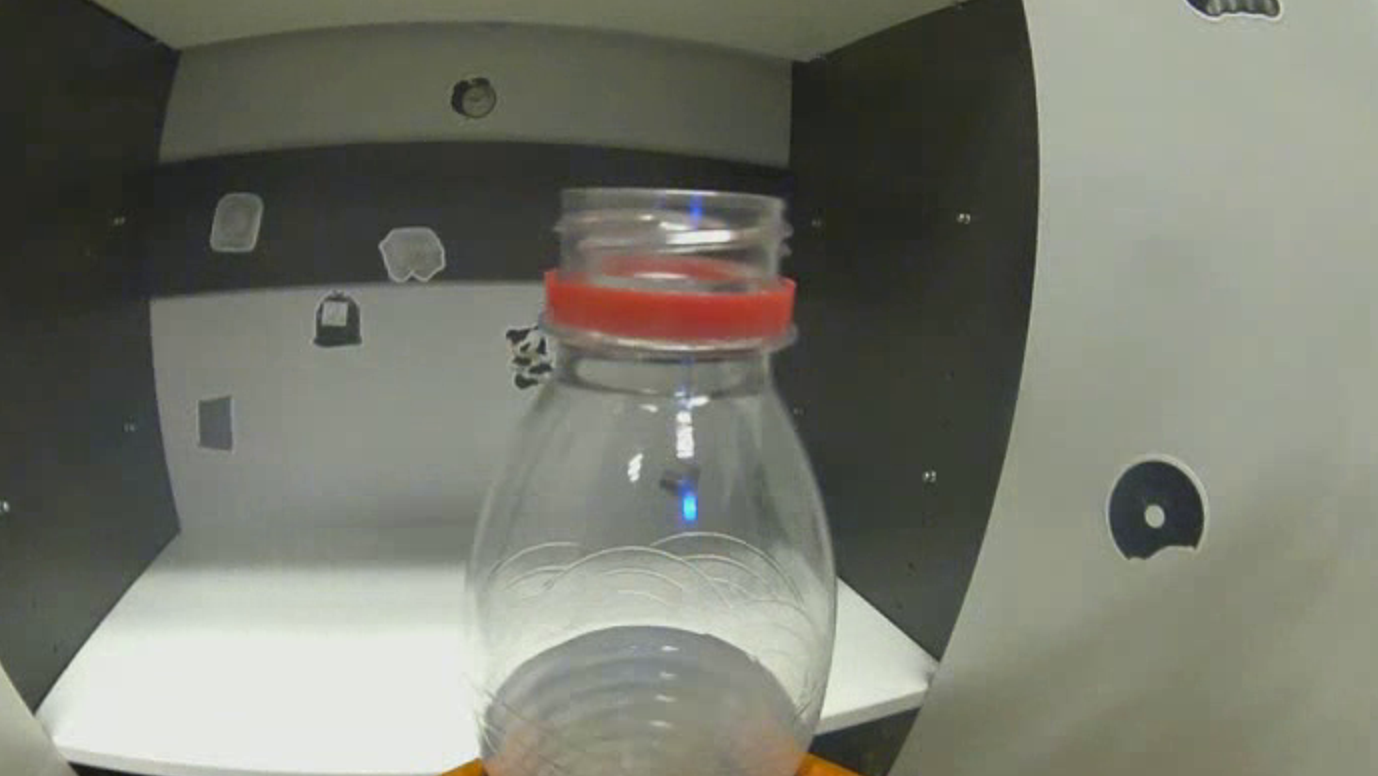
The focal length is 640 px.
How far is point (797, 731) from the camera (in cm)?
9.4
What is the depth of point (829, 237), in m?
0.421
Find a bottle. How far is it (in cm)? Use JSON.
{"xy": [647, 571], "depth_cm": 8.0}
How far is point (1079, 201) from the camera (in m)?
0.199
